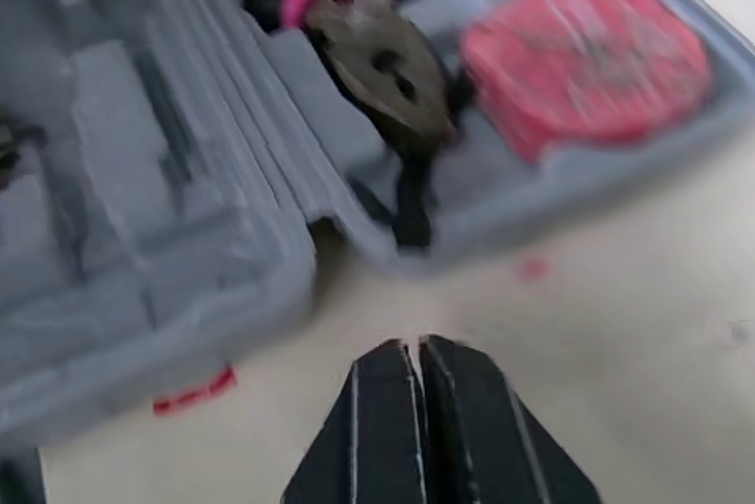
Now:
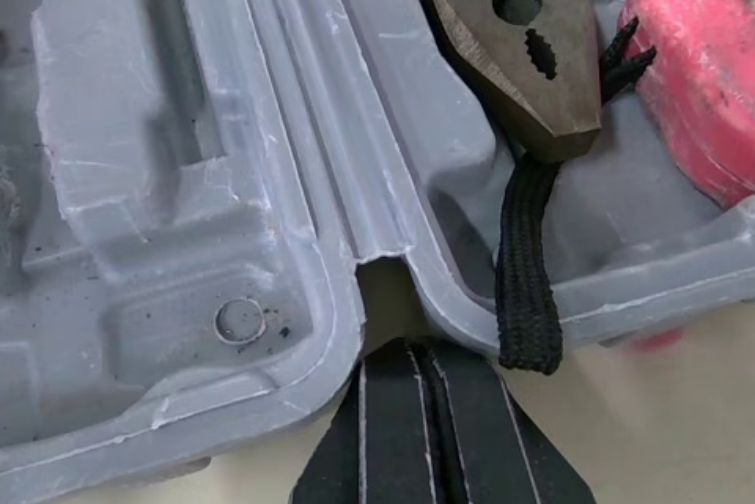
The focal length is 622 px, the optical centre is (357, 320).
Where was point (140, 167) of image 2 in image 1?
[157, 189]
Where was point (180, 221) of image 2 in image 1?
[187, 219]
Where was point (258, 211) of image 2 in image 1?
[238, 208]
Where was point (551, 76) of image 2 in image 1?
[414, 100]
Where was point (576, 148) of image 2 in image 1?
[439, 143]
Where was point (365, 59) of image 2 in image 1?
[295, 104]
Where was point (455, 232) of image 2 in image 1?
[367, 200]
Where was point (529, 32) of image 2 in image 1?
[397, 77]
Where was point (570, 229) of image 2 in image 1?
[442, 191]
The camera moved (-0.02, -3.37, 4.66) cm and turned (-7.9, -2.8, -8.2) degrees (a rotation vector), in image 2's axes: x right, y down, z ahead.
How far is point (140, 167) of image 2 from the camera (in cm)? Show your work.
In image 1: (157, 189)
Lens distortion: small
Without the rotation = (157, 189) rotated by (7.9, 2.8, 8.2) degrees = (210, 73)
Parallax in y = 73 - 167 = -94 px
Pixels from centre = 73 - 320 = -247 px
Depth = (focal length × move down - pixels from centre × move ahead) / parallax = (622 × (-3.37) - (-247) × 4.66) / (-94) = (-2096.14 - (-1151.02)) / (-94) = -945.12 / (-94) = 10.1 cm
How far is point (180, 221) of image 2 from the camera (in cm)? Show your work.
In image 1: (187, 219)
Lens distortion: small
Without the rotation = (187, 219) rotated by (7.9, 2.8, 8.2) degrees = (236, 108)
Parallax in y = 108 - 221 = -113 px
Pixels from centre = 108 - 320 = -212 px
Depth = (focal length × move down - pixels from centre × move ahead) / parallax = (622 × (-3.37) - (-212) × 4.66) / (-113) = (-2096.14 - (-987.92)) / (-113) = -1108.22 / (-113) = 9.8 cm
